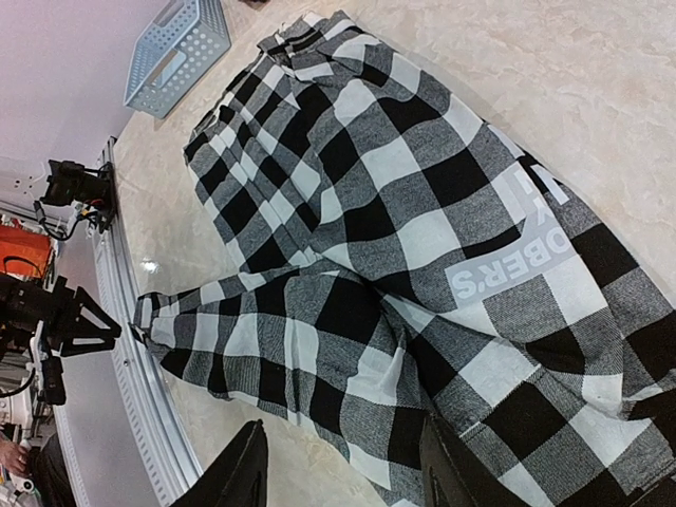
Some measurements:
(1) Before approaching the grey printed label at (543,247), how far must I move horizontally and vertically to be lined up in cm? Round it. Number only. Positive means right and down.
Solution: [12, -1]
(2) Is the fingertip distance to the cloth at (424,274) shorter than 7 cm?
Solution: no
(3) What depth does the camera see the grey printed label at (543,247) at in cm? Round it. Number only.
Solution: 18
